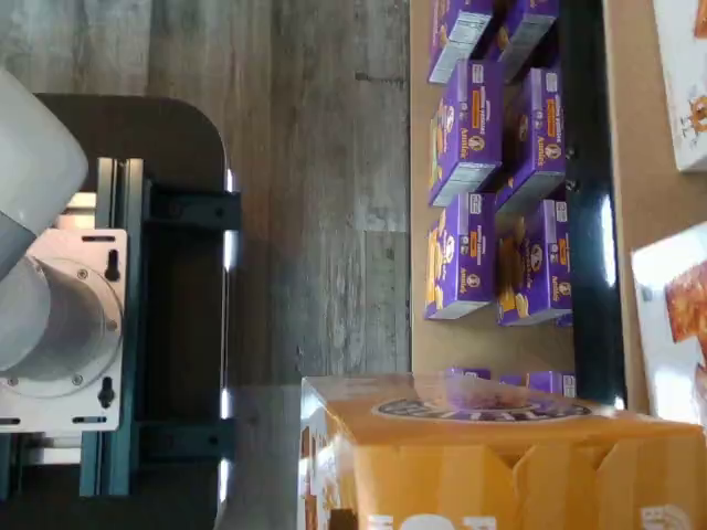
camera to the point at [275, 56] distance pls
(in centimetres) Somewhere near 113.7 centimetres.
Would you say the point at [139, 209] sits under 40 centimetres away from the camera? no
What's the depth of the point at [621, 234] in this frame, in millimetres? Maybe 352 millimetres.
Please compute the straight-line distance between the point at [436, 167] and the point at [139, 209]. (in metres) I'd say 0.462 metres.
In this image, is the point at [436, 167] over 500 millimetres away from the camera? yes
